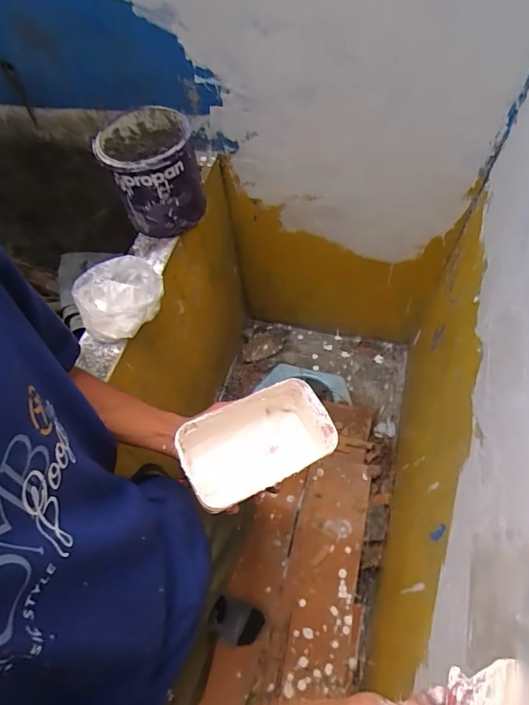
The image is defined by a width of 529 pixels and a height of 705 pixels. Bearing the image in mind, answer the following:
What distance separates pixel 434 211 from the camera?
1026 millimetres

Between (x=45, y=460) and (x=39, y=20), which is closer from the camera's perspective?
(x=45, y=460)

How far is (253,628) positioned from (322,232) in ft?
3.750

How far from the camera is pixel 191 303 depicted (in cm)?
104.7

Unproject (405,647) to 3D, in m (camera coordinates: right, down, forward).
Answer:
(0.350, 0.735, 1.054)

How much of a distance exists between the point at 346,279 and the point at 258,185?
0.408 metres

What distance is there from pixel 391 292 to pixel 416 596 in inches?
33.56

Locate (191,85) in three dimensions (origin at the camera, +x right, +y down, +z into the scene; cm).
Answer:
(-15.5, -56.4, 89.5)

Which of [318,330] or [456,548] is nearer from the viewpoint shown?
[456,548]

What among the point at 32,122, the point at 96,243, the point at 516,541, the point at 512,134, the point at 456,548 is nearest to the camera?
the point at 516,541

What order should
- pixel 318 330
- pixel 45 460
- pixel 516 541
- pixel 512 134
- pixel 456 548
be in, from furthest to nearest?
pixel 318 330 > pixel 512 134 > pixel 456 548 > pixel 516 541 > pixel 45 460

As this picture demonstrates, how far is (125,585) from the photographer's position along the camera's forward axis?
1.281ft

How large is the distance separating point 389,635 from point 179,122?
1.303m

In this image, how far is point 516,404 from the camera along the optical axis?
1.815 ft

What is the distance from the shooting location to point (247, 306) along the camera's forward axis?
1.522 m

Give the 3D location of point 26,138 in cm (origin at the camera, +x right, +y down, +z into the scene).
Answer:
(-64.1, -57.7, 114.5)

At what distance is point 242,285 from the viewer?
145.3 centimetres

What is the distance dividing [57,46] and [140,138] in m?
0.289

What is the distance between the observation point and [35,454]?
0.309m

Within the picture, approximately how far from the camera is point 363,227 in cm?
113.1

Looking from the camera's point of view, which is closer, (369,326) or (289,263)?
(289,263)

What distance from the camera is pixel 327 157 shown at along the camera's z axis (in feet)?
3.269

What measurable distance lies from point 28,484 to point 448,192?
100.7 centimetres
